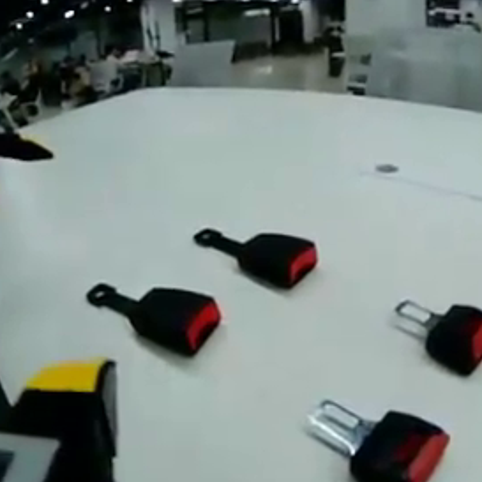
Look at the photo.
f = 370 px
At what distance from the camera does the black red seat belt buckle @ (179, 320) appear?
10.7 inches
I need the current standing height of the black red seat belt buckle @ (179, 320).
1.3 inches
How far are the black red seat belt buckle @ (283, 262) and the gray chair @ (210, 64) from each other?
61.7 inches
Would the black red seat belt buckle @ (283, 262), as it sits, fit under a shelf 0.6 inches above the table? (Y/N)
N
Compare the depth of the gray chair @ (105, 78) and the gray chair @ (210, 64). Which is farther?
the gray chair @ (105, 78)
